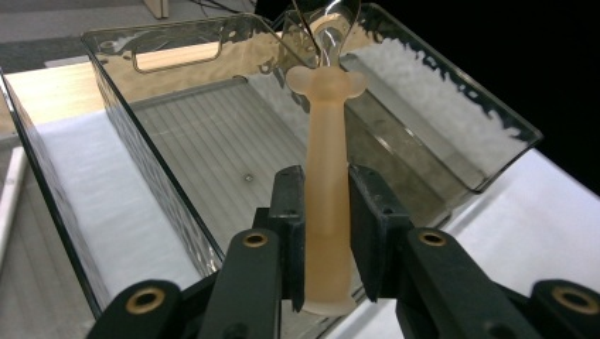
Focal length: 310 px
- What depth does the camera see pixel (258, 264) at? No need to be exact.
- About 6 cm.
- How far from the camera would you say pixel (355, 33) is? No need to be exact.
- The camera is 44 cm from pixel (355, 33).
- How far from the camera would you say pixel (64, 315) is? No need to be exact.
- That's 18 cm.
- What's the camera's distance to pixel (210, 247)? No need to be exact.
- The depth is 16 cm.
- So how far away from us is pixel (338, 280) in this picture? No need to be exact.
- The depth is 9 cm.
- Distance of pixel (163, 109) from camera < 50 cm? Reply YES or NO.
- YES
